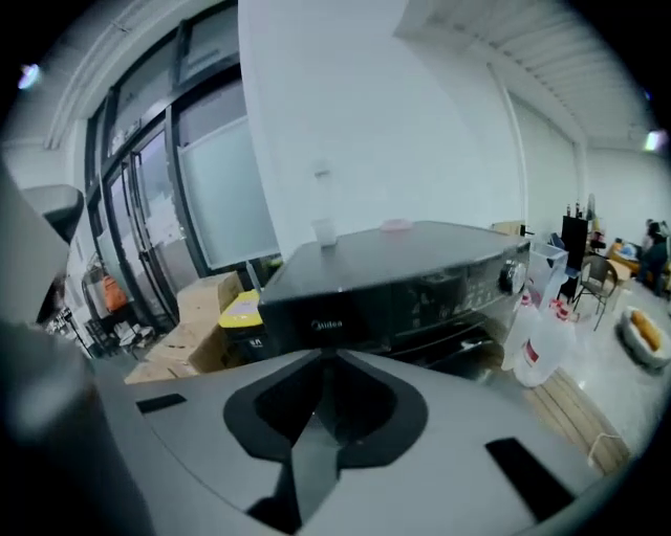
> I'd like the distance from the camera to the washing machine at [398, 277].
20.5 cm
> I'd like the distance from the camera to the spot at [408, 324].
22.1 cm
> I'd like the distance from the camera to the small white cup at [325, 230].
47.4 cm
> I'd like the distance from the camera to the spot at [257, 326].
78.2 cm
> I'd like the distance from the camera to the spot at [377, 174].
84.4 cm
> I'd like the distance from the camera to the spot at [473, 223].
95.4 cm
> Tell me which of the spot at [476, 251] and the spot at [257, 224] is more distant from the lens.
The spot at [257, 224]
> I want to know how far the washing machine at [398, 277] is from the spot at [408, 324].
7.7 cm
